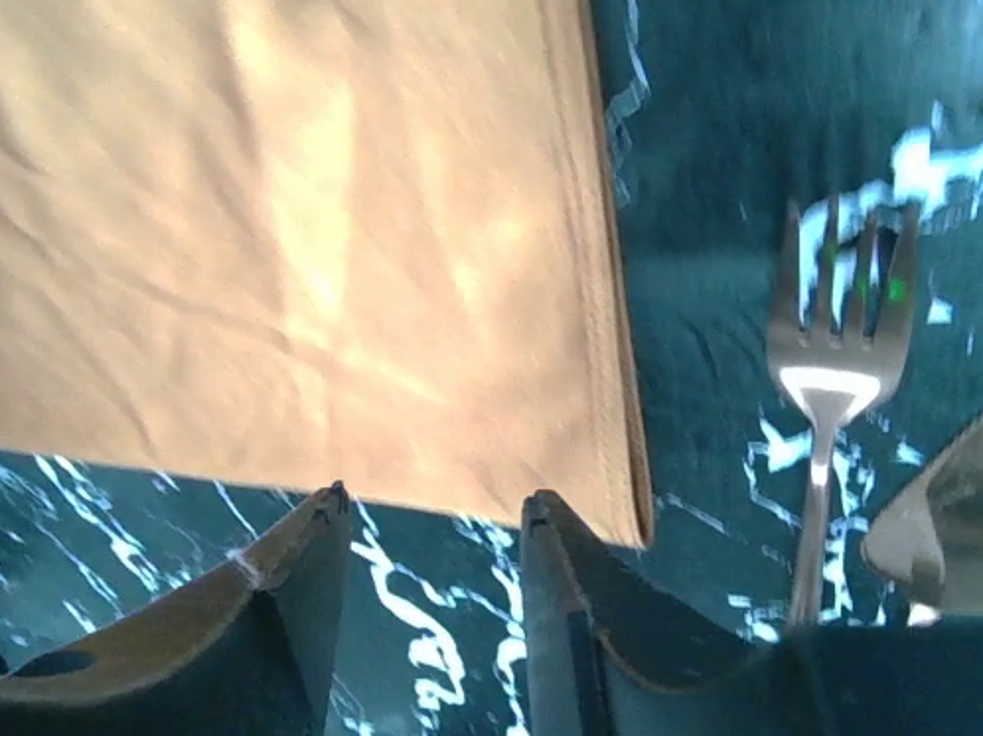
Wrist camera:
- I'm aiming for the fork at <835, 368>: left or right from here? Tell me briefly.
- Confirmed: right.
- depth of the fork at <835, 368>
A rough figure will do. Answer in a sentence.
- It's 18 cm away.
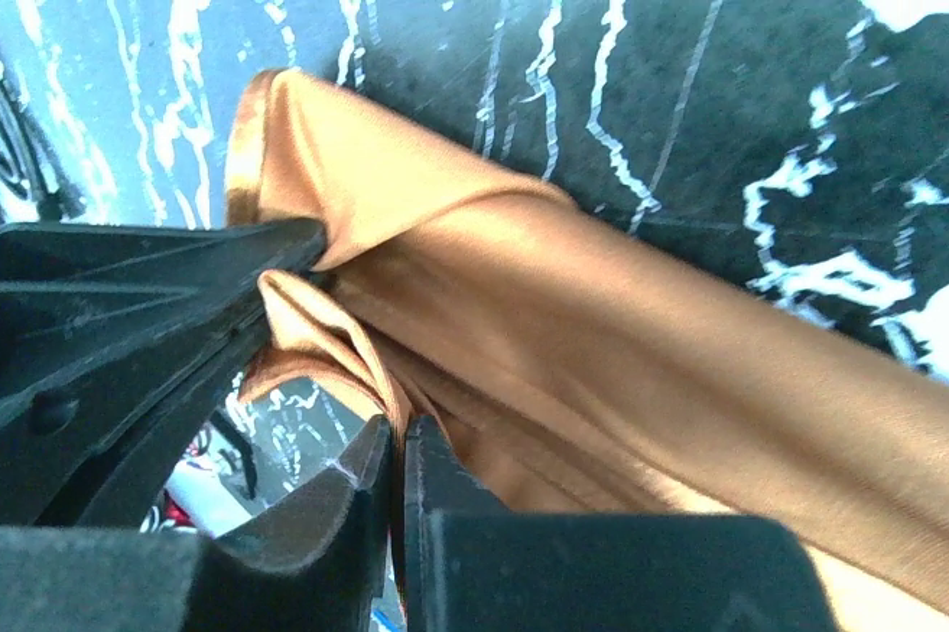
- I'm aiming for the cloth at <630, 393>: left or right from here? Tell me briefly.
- Confirmed: right.
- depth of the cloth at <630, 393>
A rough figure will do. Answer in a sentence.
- It's 14 cm away.
